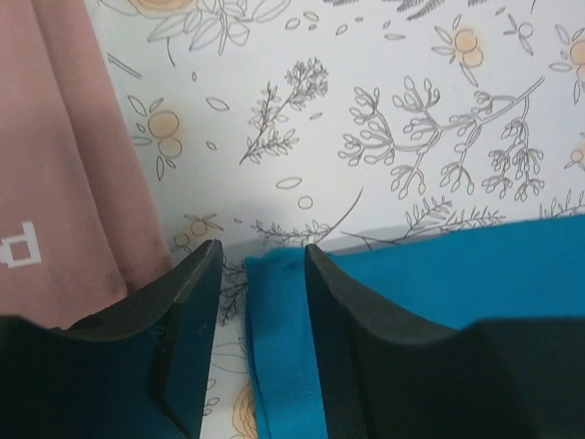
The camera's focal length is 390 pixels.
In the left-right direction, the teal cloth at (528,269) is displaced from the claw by 13 centimeters to the right.
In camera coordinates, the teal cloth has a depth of 18 centimeters.
